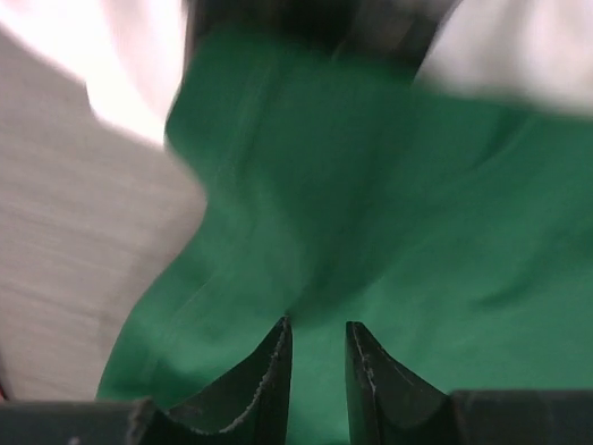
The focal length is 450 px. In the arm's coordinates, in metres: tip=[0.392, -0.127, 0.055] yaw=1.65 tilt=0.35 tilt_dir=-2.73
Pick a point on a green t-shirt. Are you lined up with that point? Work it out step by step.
Green t-shirt: pixel (507, 244)
Going straight down, the gripper lands at: (331, 277)
Offset right in the image ≈ 0.065 m
Offset up in the image ≈ 0.019 m
Image right, in the arm's axes = (cos(yaw), sin(yaw)) = (cos(1.65), sin(1.65)) = (-0.079, 0.997)
Image up, in the arm's axes = (-sin(yaw), cos(yaw)) = (-0.997, -0.079)
Move = offset right × image right + offset up × image up = 0.065 × (-0.079, 0.997) + 0.019 × (-0.997, -0.079) = (-0.024, 0.063) m
New position = tip + move = (0.392, -0.127) + (-0.024, 0.063) = (0.368, -0.064) m
Length of the move = √((-0.024)² + 0.063²) = 0.067 m
Lined up (within 0.02 m)? 0.067 ≥ 0.02, so no
